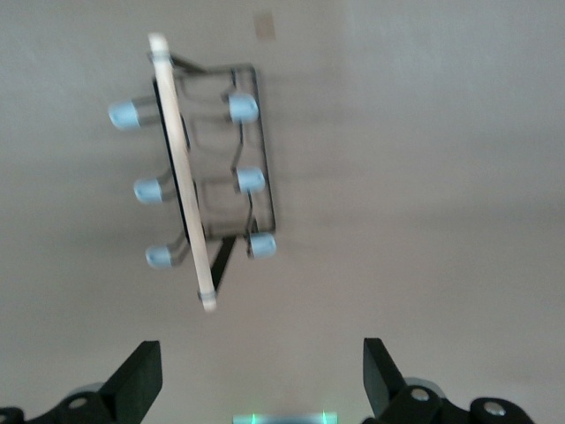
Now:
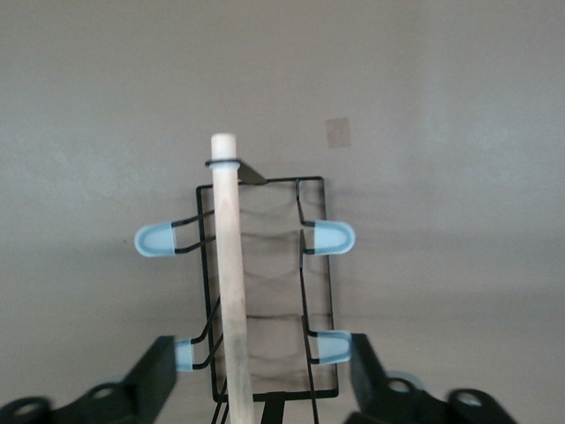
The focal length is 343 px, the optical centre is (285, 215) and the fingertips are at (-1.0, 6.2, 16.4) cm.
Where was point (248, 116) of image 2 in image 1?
[188, 12]
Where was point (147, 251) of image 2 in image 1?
[119, 126]
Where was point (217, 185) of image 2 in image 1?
[158, 76]
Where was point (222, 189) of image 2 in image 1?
[162, 78]
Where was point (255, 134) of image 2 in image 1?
[195, 29]
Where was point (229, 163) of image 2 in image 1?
[164, 55]
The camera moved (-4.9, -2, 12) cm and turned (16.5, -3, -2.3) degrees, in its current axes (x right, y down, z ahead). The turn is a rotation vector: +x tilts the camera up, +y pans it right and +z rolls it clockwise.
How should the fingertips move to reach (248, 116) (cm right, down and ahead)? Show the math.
Match in image 1: (188, 12)
Lens distortion: small
Without the rotation = (188, 12) rotated by (-16.5, 3, 2.3) degrees = (222, 127)
Shift in x = 222 − 248 = -26 px
Pixels from centre = 222 − 285 = -63 px
Depth = (focal length × move right − pixels from centre × move ahead) ÷ shift = (343 × (-4.9) − (-63) × 12) ÷ (-26) = (-1680.7 − (-756)) ÷ (-26) = -924.7 ÷ (-26) = 35.6 cm
Right of the camera = (x − centre x) × depth ÷ focal length = (248 − 285) × 35.6 ÷ 343 = -3.8 cm
Down from the camera = (y − centre y) × depth ÷ focal length = (116 − 215) × 35.6 ÷ 343 = -10.3 cm
From the fingertips = (right, down, depth) − fingertips = (-3.8, -10.3, 35.6) − (-1.0, 6.2, 16.4) = (-2.8, -16.5, 19.2) cm
Would the fingertips close on that exact spot? no
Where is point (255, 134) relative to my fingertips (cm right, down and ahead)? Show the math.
Match in image 1: (195, 29)
Lens distortion: small
Without the rotation = (195, 29) rotated by (-16.5, 3, 2.3) degrees = (227, 141)
Shift in x = 227 − 255 = -28 px
Pixels from centre = 227 − 285 = -58 px
Depth = (focal length × move right − pixels from centre × move ahead) ÷ shift = (343 × (-4.9) − (-58) × 12) ÷ (-28) = (-1680.7 − (-696)) ÷ (-28) = -984.7 ÷ (-28) = 35.2 cm
Right of the camera = (x − centre x) × depth ÷ focal length = (255 − 285) × 35.2 ÷ 343 = -3.1 cm
Down from the camera = (y − centre y) × depth ÷ focal length = (134 − 215) × 35.2 ÷ 343 = -8.3 cm
From the fingertips = (right, down, depth) − fingertips = (-3.1, -8.3, 35.2) − (-1.0, 6.2, 16.4) = (-2.1, -14.5, 18.8) cm
Would the fingertips close on that exact spot? no
